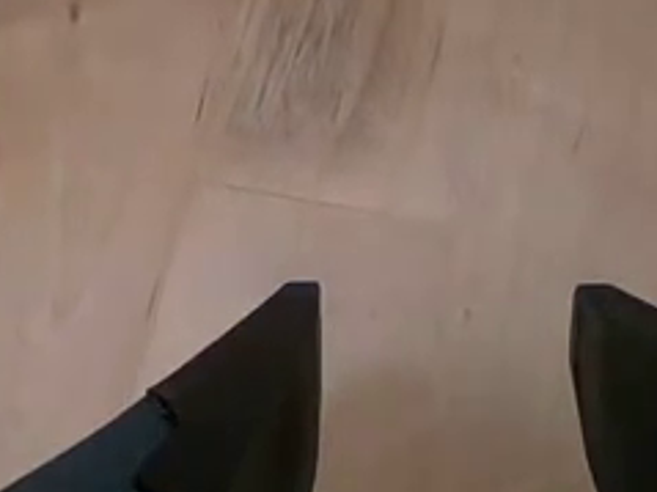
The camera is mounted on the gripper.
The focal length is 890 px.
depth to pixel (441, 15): 160 millimetres.
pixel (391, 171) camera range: 155 millimetres.
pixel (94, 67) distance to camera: 163 millimetres.
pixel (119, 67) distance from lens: 163 millimetres.
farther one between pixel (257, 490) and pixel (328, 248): Pixel (328, 248).
